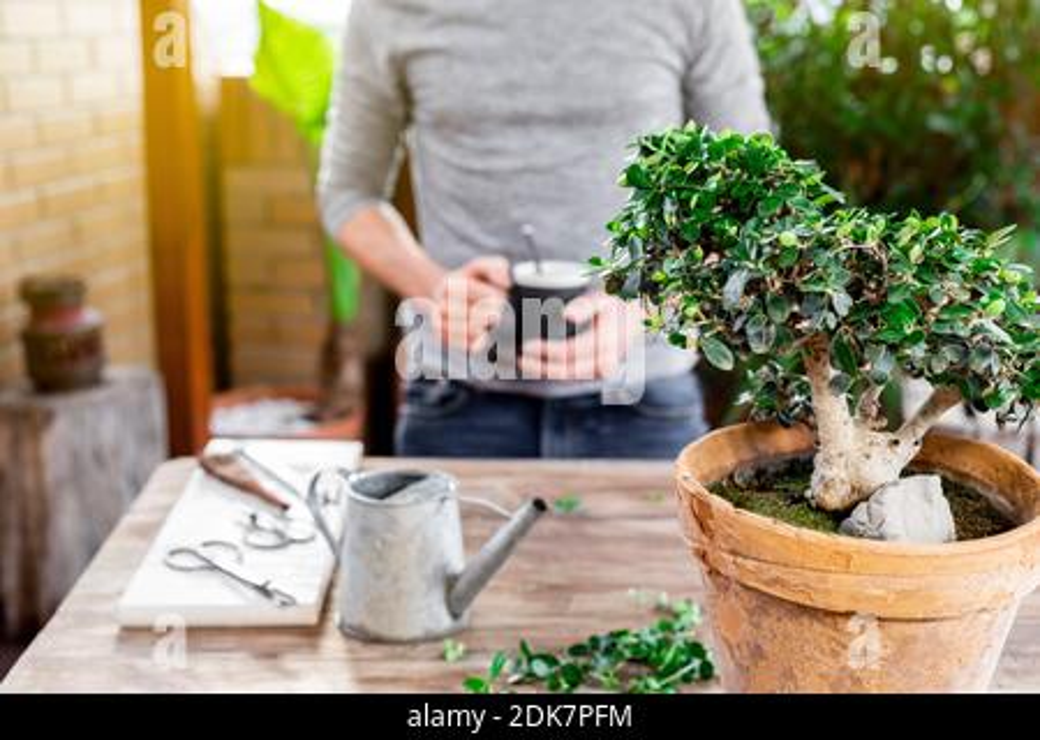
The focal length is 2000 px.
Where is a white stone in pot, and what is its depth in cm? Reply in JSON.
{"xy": [904, 514], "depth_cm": 144.0}
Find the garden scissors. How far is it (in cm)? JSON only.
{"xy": [225, 567], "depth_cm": 180.0}
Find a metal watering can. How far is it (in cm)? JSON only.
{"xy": [410, 553], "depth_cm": 169.2}
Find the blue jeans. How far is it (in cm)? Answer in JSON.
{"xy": [548, 422], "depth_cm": 228.3}
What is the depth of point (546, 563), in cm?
188.3
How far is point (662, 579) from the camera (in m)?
1.85
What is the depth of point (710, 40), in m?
2.25
